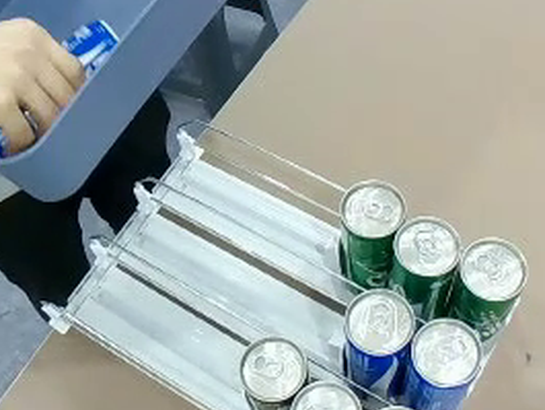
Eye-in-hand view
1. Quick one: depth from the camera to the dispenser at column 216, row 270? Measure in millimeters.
714 millimetres
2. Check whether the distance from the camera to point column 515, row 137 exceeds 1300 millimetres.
no
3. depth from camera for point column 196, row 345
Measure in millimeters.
678 millimetres
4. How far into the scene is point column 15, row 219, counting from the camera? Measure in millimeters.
850 millimetres
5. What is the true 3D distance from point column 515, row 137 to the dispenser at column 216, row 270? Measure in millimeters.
346 millimetres
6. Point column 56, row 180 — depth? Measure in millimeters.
531 millimetres
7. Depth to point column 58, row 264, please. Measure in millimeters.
998 millimetres
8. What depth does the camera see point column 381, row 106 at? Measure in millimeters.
799 millimetres
